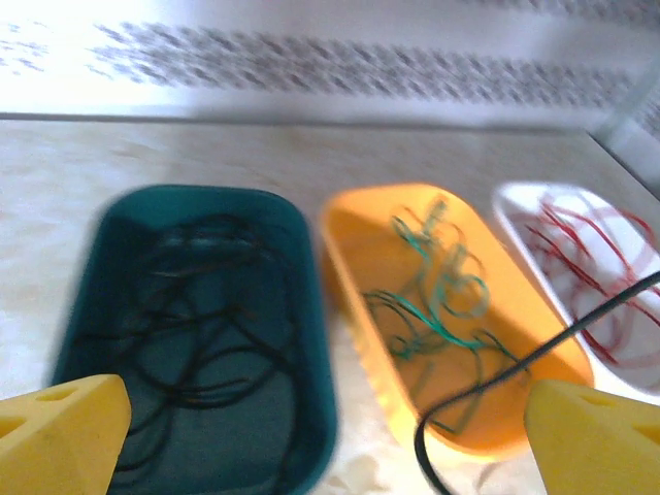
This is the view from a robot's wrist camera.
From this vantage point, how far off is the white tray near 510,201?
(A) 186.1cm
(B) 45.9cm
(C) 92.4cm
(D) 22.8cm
B

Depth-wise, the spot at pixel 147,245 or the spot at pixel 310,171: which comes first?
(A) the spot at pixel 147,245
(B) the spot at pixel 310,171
A

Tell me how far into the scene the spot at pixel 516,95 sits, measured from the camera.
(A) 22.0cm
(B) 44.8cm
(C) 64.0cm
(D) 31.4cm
C

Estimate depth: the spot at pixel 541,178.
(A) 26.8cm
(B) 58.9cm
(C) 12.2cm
B

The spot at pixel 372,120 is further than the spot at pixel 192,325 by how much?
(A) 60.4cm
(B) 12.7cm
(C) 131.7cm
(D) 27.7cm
D

